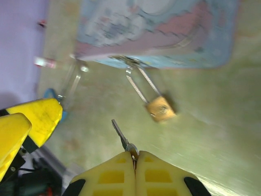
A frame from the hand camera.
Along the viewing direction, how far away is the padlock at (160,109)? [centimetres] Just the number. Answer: 17.8
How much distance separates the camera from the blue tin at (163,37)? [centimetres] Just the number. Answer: 10.9
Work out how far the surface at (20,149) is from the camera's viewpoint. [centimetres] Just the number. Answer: 19.1
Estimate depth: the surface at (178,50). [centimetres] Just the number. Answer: 10.2
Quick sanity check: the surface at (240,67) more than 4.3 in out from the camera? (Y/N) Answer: Y.
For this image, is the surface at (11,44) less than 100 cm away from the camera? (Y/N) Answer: Y.
